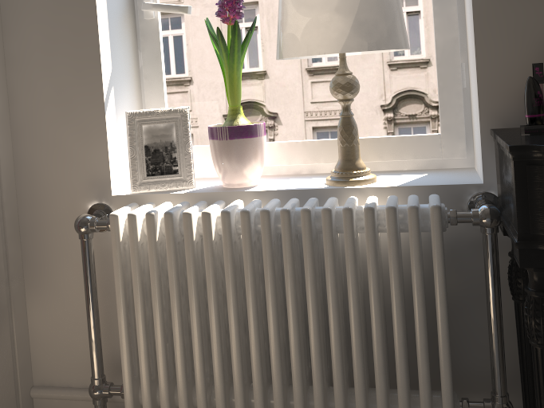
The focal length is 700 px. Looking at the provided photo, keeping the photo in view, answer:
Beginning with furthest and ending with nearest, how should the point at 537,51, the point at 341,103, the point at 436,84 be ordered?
the point at 436,84, the point at 341,103, the point at 537,51

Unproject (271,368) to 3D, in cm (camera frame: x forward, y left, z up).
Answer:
(172, 0, -38)

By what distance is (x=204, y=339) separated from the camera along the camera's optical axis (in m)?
1.78

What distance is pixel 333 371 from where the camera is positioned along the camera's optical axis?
1686mm

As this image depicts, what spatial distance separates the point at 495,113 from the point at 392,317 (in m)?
0.53

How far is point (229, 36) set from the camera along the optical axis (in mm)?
1843

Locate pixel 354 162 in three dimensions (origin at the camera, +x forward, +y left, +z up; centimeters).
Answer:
(181, -21, 11)

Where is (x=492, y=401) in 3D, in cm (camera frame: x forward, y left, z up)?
(169, -49, -43)

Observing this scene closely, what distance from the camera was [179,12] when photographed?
1959 mm

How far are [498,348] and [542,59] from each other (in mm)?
657

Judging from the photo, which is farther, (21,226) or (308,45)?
(21,226)

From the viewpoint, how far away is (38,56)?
186cm

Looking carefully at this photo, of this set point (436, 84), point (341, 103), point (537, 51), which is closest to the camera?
point (537, 51)

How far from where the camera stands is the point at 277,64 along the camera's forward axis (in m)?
1.99

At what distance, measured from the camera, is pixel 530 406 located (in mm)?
1710

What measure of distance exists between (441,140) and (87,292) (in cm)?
102

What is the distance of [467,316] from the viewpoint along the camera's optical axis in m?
1.76

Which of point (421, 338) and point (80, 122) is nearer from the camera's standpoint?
point (421, 338)

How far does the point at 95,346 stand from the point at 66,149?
1.72ft

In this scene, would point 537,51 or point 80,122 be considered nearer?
point 537,51

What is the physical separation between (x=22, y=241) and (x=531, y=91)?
1380 mm

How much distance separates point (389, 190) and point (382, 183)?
5 cm

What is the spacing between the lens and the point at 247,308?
1.70 meters
